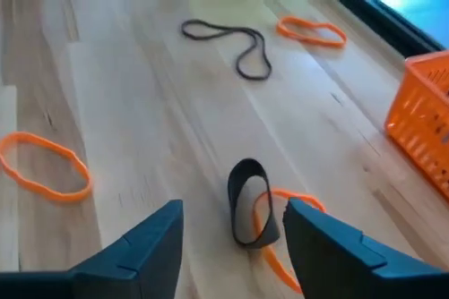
required TCP move to reach the orange basket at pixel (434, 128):
Right by 5.4in, up by 0.4in, forward by 3.5in.
